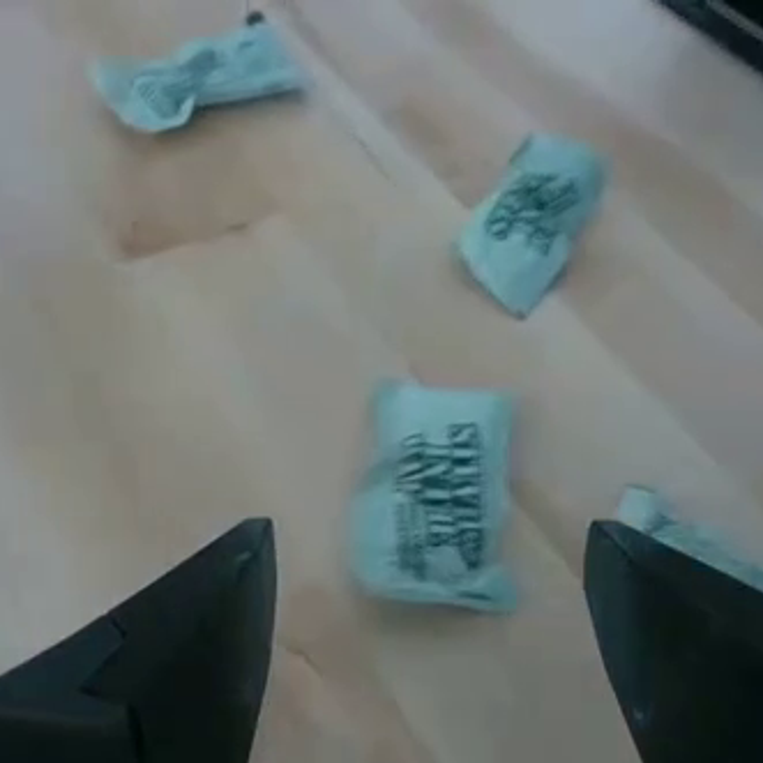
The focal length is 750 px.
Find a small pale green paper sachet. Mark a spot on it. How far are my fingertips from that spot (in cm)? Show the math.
Where the fingertips would meet: at (435, 553), depth ≈ 11.0 cm
Small pale green paper sachet: at (531, 217), depth ≈ 19.1 cm
Forward = object depth - fingertip depth = 19.1 - 11.0 = 8.1 cm
Right of the fingertips ≈ 3.2 cm
Down from the fingertips ≈ -7.1 cm
Total distance = √(forward² + right² + down²) = √(8.1² + 3.2² + (-7.1)²) = 11.2 cm
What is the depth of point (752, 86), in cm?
25.5
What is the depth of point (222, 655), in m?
0.078
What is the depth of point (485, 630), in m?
0.138
